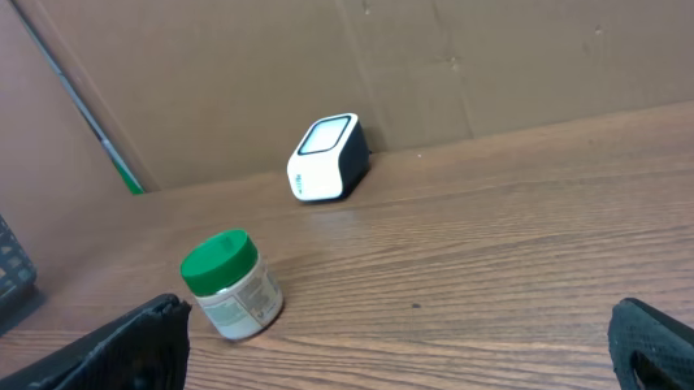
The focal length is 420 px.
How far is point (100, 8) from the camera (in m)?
0.784
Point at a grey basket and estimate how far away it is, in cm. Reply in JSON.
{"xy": [18, 286], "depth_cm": 57.9}
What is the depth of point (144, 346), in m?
0.075
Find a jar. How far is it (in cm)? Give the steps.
Location: (224, 271)
Edge pixels: (206, 240), (260, 330)
Size in pixels = sqrt((260 - 206)**2 + (330 - 240)**2) = 105 px
True size ~ 10.0 cm
Distance = focal length * true size / size in pixels = 420 * 10.0 / 105 = 40.0 cm
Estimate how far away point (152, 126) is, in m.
0.897
